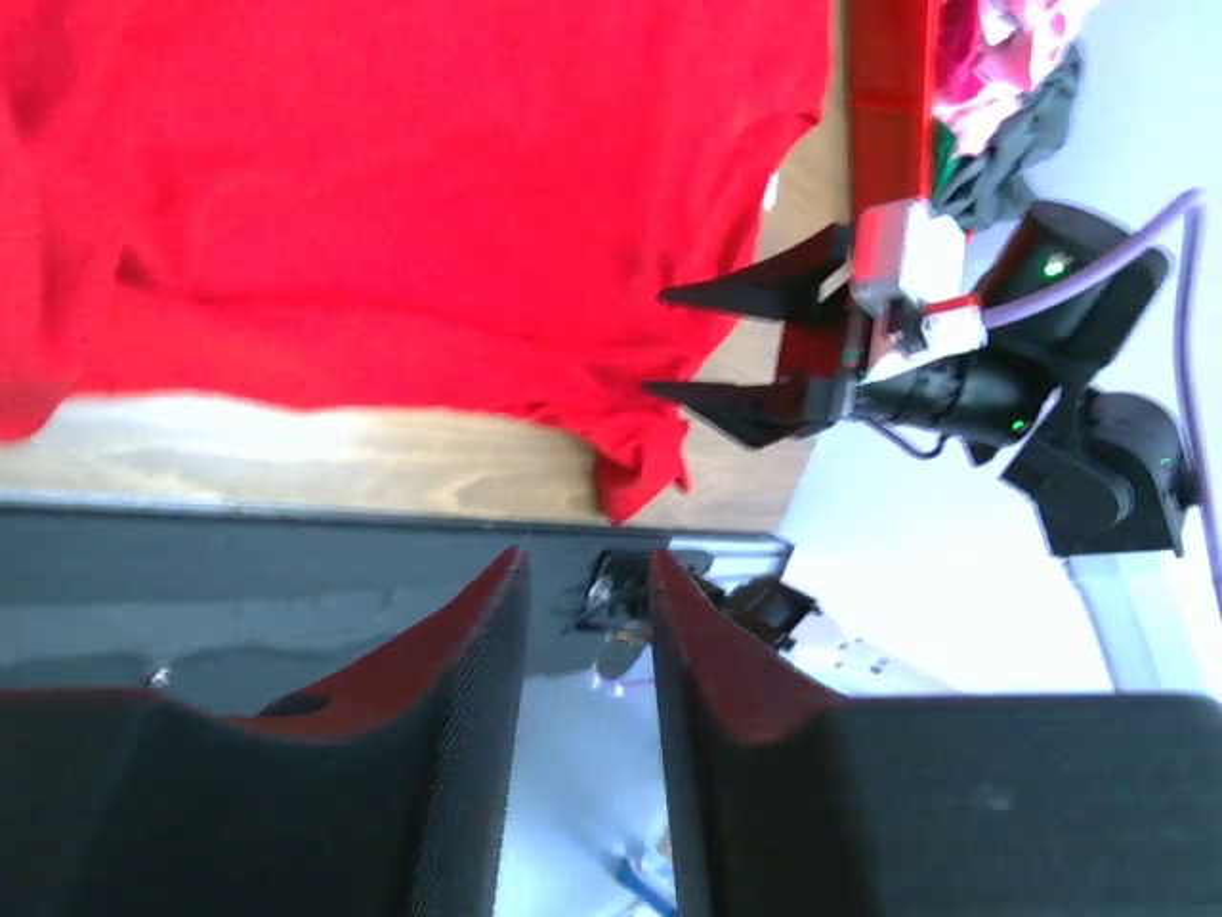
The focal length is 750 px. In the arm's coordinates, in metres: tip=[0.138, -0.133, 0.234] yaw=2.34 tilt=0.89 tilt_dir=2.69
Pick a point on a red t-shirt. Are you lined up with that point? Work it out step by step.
Red t-shirt: pixel (281, 201)
Going straight down, the gripper lands at: (138, 296)
Error right in the picture ≈ 0.063 m
Error up in the picture ≈ 0.020 m
Picture right, in the arm's axes = (cos(yaw), sin(yaw)) = (cos(2.34), sin(2.34)) = (-0.696, 0.718)
Picture up, in the arm's axes = (-sin(yaw), cos(yaw)) = (-0.718, -0.696)
Move = error right × picture right + error up × picture up = 0.063 × (-0.696, 0.718) + 0.020 × (-0.718, -0.696) = (-0.058, 0.031) m
New position = tip + move = (0.138, -0.133) + (-0.058, 0.031) = (0.080, -0.102) m
Length of the move = √((-0.058)² + 0.031²) = 0.066 m
Lined up (within 0.02 m)? 0.066 ≥ 0.02, so no
